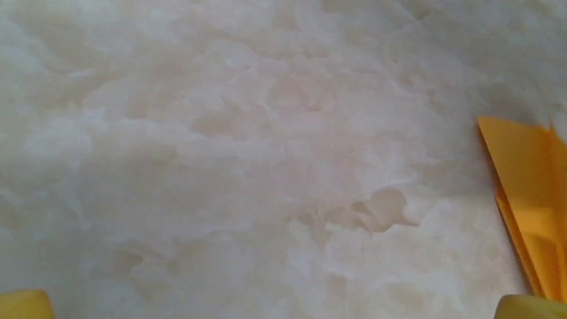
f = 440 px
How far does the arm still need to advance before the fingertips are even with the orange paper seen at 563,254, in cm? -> Looks like 16.1cm.
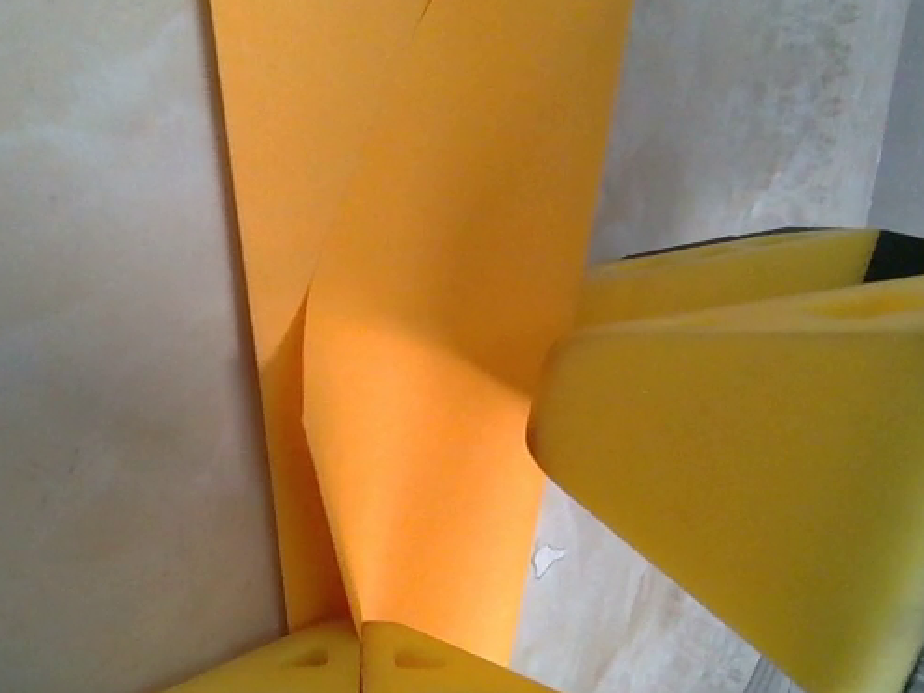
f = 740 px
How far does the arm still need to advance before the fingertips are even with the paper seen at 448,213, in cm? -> Looks like 2.4cm.
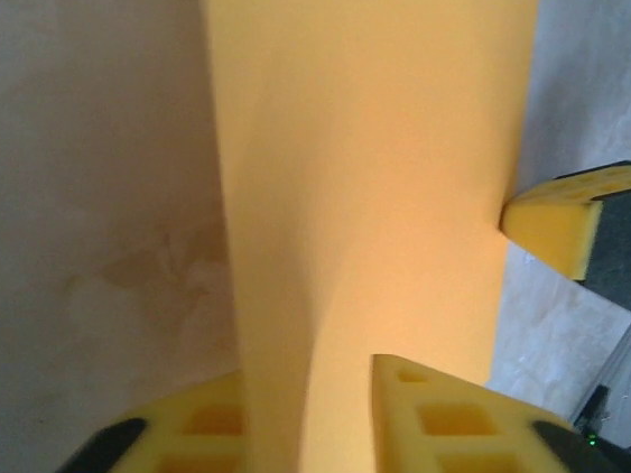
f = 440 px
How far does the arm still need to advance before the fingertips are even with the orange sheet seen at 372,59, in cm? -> Looks like 5.3cm.
